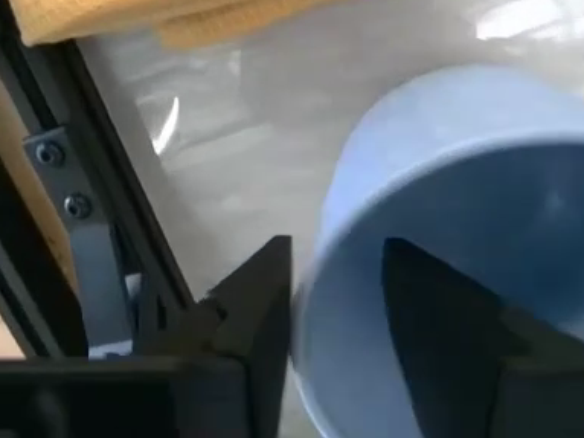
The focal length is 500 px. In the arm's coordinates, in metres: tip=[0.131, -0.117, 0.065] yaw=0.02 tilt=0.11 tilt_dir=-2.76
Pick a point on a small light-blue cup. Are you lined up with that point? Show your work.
Small light-blue cup: pixel (551, 228)
Going straight down, the gripper lands at: (343, 144)
Gap right in the image ≈ 0.065 m
Gap up in the image ≈ -0.015 m
Image right, in the arm's axes = (cos(yaw), sin(yaw)) = (cos(0.02), sin(0.02)) = (1.000, 0.020)
Image up, in the arm's axes = (-sin(yaw), cos(yaw)) = (-0.020, 1.000)
Move = gap right × image right + gap up × image up = 0.065 × (1.000, 0.020) + (-0.015) × (-0.020, 1.000) = (0.065, -0.014) m
Target = tip + move = (0.131, -0.117) + (0.065, -0.014) = (0.196, -0.131) m
Length of the move = √(0.065² + (-0.014)²) = 0.066 m
Lined up (within 0.02 m)? 0.066 ≥ 0.02, so no
